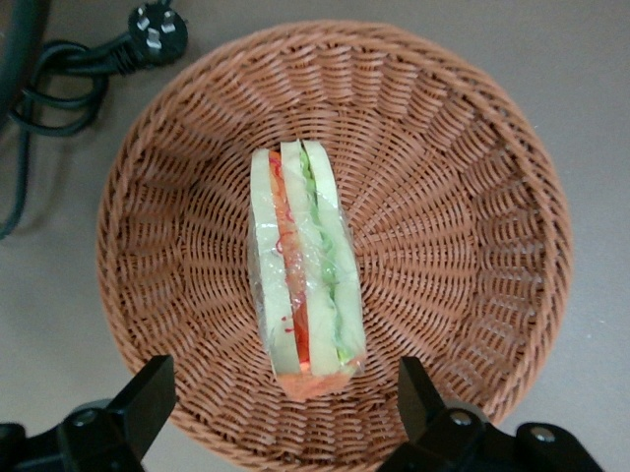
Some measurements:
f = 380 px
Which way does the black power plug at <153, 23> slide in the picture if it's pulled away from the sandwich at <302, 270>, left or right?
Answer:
left
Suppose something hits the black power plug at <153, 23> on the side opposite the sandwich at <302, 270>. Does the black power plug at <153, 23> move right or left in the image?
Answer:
right
